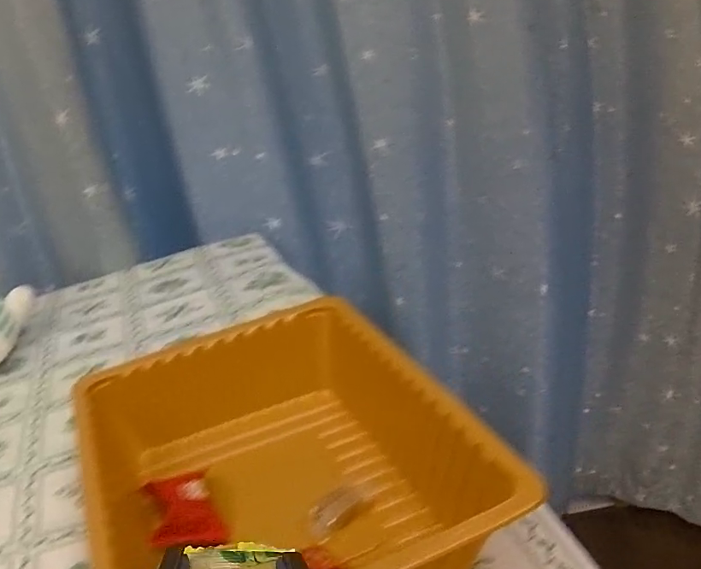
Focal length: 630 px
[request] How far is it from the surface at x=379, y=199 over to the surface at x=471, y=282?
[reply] 18.5 cm
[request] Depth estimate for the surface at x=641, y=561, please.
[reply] 113.9 cm
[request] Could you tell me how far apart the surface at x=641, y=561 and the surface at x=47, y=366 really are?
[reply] 116.8 cm
